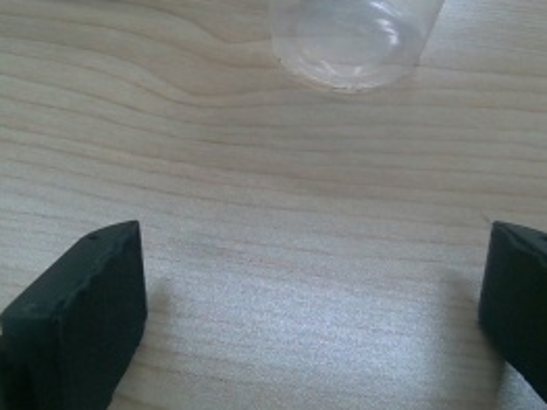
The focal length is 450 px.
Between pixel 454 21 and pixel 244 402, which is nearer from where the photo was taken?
pixel 244 402

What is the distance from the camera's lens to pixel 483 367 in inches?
3.80

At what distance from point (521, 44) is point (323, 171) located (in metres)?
0.08

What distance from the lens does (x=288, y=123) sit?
5.21 inches

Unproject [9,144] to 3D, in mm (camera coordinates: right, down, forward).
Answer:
(-75, -17, 129)

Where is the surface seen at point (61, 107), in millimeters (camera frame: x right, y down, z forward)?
(-64, -29, 136)

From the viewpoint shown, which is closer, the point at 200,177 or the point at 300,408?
the point at 300,408

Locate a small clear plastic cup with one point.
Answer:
(360, 26)

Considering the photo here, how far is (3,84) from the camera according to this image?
0.14m

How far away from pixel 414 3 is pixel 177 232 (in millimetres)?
97

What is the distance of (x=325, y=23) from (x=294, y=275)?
88 millimetres

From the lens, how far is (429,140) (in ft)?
0.42

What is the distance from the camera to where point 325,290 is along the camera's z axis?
106 mm

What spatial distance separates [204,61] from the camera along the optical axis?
146 mm

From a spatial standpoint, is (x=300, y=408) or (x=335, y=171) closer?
(x=300, y=408)

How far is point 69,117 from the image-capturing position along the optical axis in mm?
134

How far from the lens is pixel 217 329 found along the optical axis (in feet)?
0.33

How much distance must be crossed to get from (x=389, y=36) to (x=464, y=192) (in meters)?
0.06
